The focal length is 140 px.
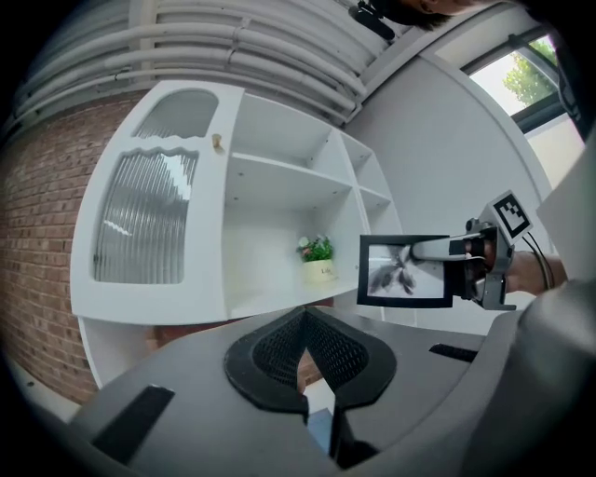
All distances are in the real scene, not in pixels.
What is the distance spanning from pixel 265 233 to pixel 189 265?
13.49 inches

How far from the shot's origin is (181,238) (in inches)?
7.20

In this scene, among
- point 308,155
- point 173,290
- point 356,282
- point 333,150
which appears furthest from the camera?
point 308,155

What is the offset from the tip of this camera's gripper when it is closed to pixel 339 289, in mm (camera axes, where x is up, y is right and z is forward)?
(-73, 87, 217)

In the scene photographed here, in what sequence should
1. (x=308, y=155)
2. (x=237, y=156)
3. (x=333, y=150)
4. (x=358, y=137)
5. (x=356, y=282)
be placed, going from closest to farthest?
1. (x=237, y=156)
2. (x=356, y=282)
3. (x=333, y=150)
4. (x=308, y=155)
5. (x=358, y=137)

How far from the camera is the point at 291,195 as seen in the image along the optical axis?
476mm

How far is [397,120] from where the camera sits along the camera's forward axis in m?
0.764

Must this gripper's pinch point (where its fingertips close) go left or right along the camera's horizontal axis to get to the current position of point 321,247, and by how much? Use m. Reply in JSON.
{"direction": "right", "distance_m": 0.066}

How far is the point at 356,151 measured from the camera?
0.660 meters

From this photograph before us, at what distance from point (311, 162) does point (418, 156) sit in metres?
0.729

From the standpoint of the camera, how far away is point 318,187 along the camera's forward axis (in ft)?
1.475

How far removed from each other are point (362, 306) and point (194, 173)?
1.936ft

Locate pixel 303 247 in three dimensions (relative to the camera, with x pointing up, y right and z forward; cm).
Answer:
(-3.5, 0.9, 50.1)

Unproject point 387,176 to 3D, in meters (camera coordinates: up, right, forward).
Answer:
(0.451, 0.644, 0.899)

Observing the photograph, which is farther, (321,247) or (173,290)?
(321,247)

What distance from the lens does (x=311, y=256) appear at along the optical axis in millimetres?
498

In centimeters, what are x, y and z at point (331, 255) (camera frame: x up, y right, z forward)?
(-7.3, 12.5, 55.2)

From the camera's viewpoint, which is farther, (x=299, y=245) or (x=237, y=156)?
(x=299, y=245)

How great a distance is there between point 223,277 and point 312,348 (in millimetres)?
172

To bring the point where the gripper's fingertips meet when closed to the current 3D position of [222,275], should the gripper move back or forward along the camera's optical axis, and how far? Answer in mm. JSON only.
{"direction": "forward", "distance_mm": 89}

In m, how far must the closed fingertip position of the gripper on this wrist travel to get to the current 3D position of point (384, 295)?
0.158

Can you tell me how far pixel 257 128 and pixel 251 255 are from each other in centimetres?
51.5

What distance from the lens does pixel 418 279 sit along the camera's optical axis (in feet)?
0.578

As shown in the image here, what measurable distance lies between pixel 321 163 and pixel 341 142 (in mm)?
132

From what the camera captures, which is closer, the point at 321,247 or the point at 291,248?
the point at 321,247

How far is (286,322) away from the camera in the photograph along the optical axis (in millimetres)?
81

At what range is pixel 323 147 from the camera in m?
0.598
